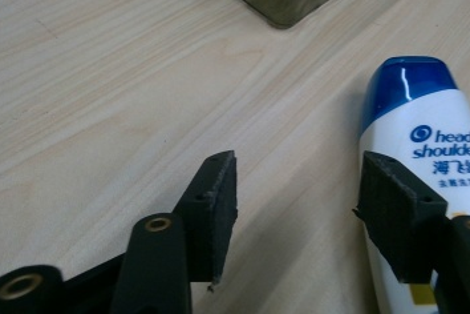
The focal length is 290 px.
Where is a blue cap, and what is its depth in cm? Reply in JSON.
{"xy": [409, 77], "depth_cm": 13.6}
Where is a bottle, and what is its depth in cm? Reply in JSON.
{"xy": [418, 124], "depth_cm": 12.5}
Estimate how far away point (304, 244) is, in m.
0.13
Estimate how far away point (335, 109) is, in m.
0.16
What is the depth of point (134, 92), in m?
0.15
